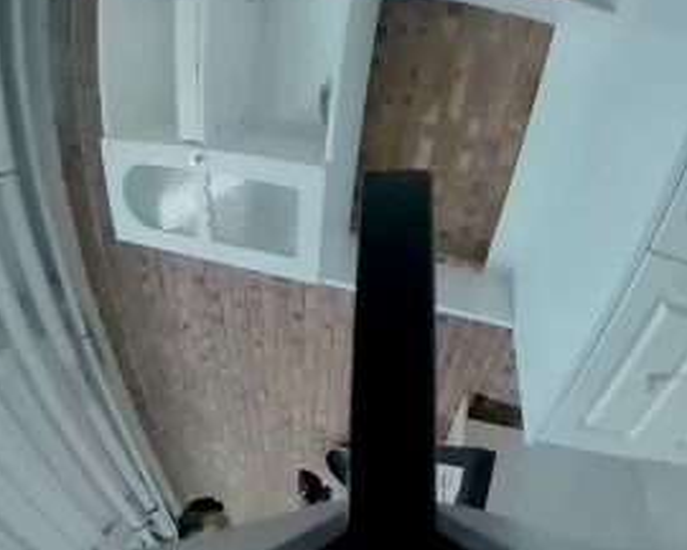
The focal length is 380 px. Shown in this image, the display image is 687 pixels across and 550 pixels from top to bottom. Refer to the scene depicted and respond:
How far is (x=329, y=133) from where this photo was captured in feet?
2.70

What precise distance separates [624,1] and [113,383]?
8.879ft

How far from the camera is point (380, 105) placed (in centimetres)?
105.7

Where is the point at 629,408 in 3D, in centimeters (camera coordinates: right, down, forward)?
(47.2, 21.6, 50.7)

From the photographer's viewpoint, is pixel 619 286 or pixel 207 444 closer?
pixel 619 286

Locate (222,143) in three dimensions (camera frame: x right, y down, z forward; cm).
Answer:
(-30.7, -33.2, 95.8)

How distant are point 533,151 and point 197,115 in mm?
834

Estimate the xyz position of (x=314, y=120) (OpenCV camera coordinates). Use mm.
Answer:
(-87, -432, 1064)

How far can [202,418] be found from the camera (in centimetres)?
207.1

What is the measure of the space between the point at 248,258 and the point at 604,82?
0.90 metres

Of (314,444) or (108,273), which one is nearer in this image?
(108,273)

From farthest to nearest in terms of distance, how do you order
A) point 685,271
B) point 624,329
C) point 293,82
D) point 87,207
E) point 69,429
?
point 69,429, point 87,207, point 293,82, point 624,329, point 685,271

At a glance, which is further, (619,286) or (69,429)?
(69,429)

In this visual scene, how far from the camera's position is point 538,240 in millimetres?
854

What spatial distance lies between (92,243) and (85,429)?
3.576 ft

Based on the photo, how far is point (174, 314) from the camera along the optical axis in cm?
170.8

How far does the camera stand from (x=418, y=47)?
0.95m

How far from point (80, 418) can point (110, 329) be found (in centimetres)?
54.3

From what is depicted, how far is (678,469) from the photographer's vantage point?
2.967 ft

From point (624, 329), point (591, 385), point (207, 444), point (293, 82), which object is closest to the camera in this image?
point (624, 329)

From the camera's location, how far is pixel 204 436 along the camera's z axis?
7.098 ft

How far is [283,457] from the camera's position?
2037 millimetres

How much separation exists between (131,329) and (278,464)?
1.11 meters
